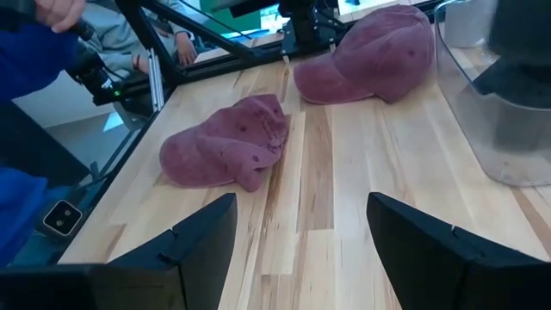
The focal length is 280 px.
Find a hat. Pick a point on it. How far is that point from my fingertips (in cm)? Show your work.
Where the fingertips would meet: pixel (307, 203), depth ≈ 10.9 cm
Hat: pixel (377, 65), depth ≈ 42.9 cm
Ahead = object depth - fingertip depth = 42.9 - 10.9 = 32.0 cm
Right of the fingertips ≈ 13.9 cm
Down from the fingertips ≈ -15.9 cm
Total distance = √(ahead² + right² + down²) = √(32.0² + 13.9² + (-15.9)²) = 38.3 cm
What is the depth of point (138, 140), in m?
0.60
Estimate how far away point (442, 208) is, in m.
0.29
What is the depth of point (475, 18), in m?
0.45
